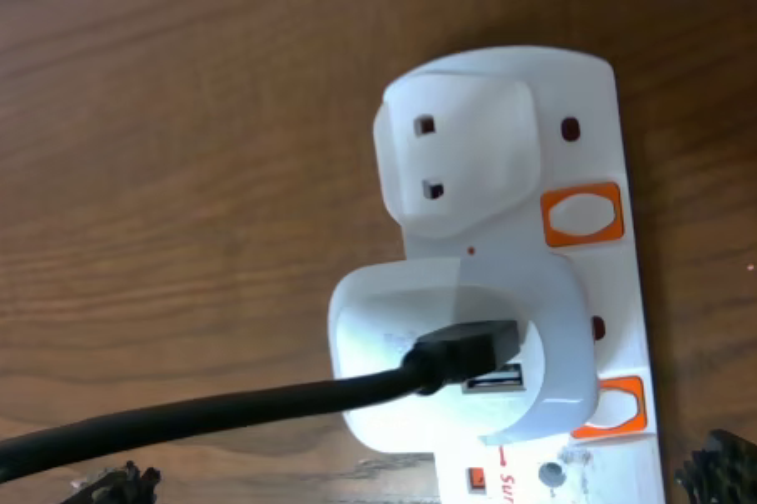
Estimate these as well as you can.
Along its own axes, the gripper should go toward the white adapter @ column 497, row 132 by 0.026 m to the right and 0.051 m up.
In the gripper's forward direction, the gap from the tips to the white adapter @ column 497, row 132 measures 0.081 m.
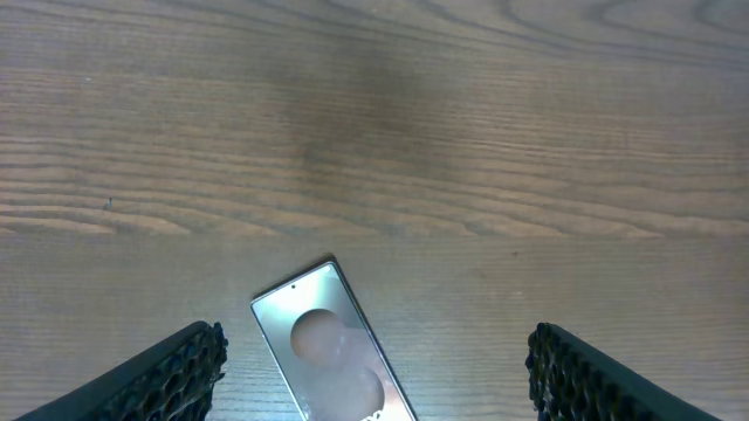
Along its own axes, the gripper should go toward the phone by 0.036 m to the left and 0.183 m down.
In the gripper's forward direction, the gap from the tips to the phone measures 0.154 m.
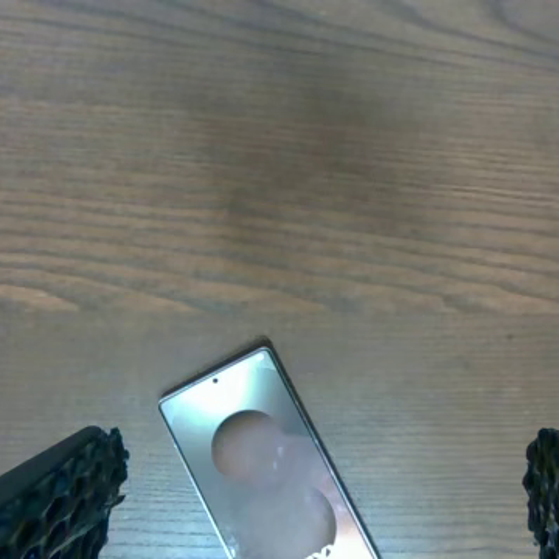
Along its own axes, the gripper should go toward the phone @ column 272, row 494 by 0.034 m to the left and 0.186 m down.
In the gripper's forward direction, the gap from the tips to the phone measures 0.152 m.
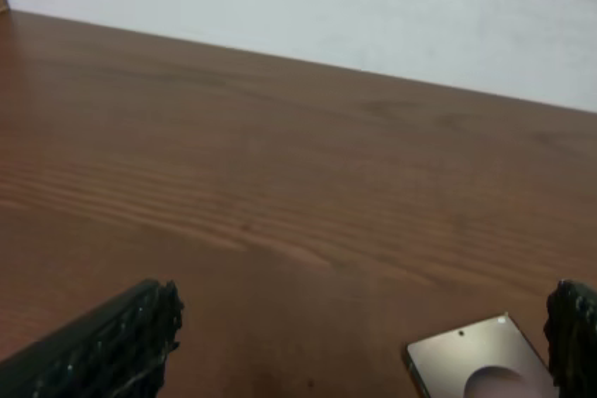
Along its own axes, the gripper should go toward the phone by 0.064 m to the right and 0.154 m down.
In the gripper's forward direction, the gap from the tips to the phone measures 0.109 m.
